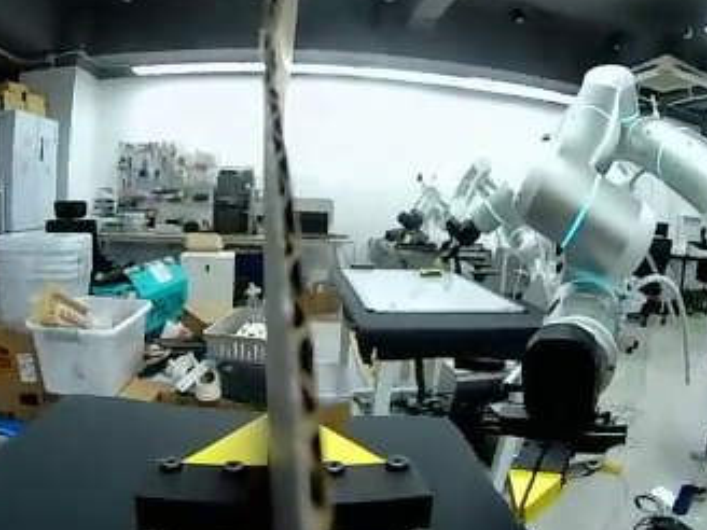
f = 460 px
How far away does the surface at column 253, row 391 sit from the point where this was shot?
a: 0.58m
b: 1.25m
b: 1.25m
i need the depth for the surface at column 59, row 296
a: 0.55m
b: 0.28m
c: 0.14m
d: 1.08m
d: 1.08m
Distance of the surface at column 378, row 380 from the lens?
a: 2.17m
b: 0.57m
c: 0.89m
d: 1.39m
d: 1.39m
